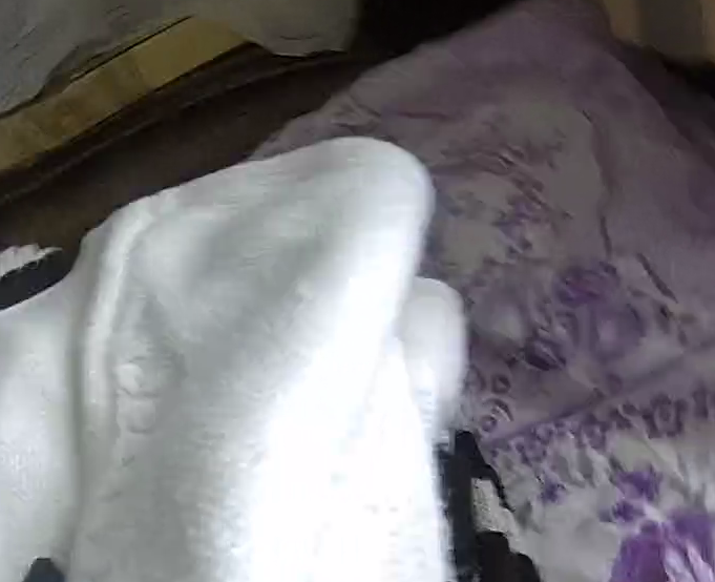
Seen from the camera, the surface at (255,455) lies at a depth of 3 inches.
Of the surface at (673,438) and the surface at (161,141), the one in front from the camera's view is the surface at (673,438).
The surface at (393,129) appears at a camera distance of 11 inches.
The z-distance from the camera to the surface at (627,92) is 10 inches.
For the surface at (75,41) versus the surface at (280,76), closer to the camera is the surface at (75,41).
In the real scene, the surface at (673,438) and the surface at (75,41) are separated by 17 inches, point to point.
